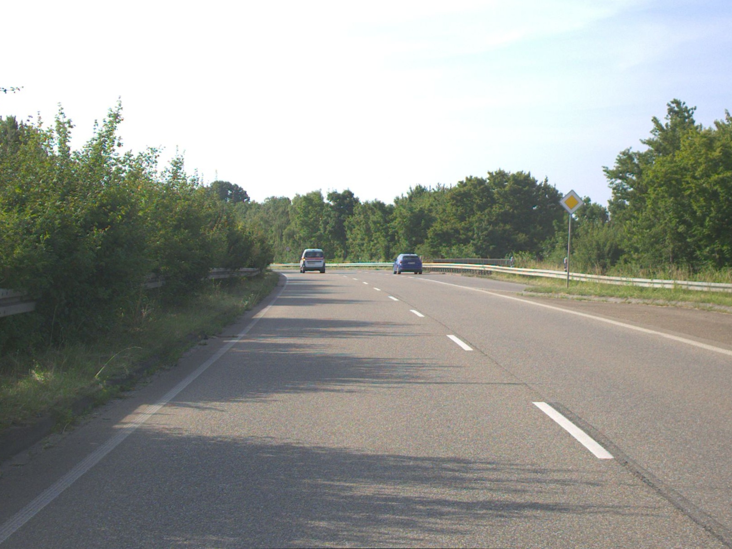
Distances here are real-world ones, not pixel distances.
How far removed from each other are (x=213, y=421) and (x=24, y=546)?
565cm

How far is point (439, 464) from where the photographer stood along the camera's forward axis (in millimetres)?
10906

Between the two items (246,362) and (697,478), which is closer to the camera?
(697,478)

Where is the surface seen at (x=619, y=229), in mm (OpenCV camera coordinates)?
(12853, -2237, 79299)

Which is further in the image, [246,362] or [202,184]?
[202,184]

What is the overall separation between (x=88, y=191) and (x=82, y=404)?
6.21 m

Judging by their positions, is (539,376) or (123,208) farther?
(123,208)

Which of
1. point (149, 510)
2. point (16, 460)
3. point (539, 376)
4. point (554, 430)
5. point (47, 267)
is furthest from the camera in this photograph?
point (539, 376)

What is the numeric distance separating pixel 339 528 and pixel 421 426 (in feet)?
15.5

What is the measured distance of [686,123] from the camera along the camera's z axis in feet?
224

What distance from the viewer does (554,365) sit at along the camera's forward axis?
64.8ft

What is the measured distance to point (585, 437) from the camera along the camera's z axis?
40.6 ft

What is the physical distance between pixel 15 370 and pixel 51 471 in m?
5.44

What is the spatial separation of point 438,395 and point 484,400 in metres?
0.74

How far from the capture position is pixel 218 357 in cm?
2087

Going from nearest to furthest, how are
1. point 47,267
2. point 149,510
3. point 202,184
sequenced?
point 149,510
point 47,267
point 202,184

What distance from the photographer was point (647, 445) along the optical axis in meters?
12.0

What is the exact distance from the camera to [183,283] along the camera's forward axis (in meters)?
30.1

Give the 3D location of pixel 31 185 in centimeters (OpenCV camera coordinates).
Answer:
(-394, -105, 1852)

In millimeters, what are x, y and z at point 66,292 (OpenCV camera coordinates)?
(-3447, 202, 18033)

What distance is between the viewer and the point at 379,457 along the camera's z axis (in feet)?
36.9

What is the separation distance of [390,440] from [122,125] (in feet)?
27.4

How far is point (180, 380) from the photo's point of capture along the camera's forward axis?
17.5m
